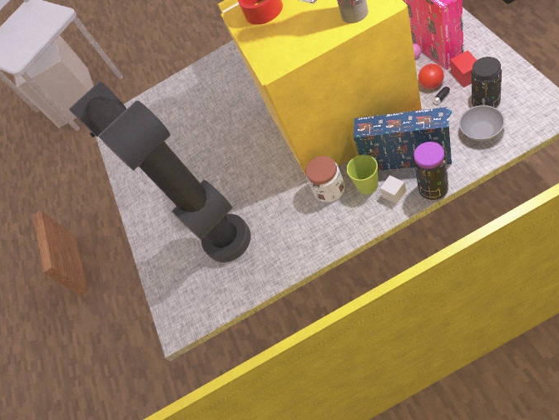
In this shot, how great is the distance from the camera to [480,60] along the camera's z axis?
1328mm

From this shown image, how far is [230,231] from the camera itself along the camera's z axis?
4.518ft

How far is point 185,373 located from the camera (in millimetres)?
2007

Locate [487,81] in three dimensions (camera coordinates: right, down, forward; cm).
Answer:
(50.3, -31.2, 131.3)

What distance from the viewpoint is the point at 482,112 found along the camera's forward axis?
4.547 feet

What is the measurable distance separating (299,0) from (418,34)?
43.9cm

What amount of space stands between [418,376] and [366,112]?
0.791 m

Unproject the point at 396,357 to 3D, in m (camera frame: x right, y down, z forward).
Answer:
(0.296, 0.372, 1.369)

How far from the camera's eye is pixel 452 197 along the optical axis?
4.381 feet

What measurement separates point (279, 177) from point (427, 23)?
0.571 metres

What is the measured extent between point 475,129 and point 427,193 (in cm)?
23.6

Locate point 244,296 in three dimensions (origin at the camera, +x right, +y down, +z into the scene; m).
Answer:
(-0.087, 0.216, 1.354)

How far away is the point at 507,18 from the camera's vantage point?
7.810 ft

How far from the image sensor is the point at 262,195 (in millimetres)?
1494

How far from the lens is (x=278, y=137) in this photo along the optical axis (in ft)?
5.186

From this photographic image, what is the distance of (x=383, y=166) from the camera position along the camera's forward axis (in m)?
1.397

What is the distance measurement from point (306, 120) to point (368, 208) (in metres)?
0.279

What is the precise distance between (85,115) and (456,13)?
38.75 inches
